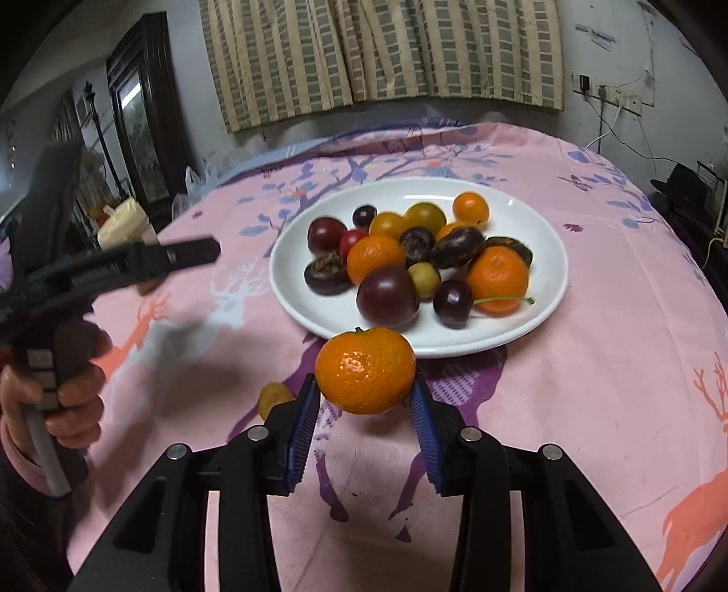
(1) To keep the part of the pink woven cloth at column 178, row 391 in view, which half of the photo should you cover, the left or right?
Solution: Right.
(2) To put the pink woven cloth at column 178, row 391 at the image centre by turning the camera, should the camera turn left or right?
Solution: Left.
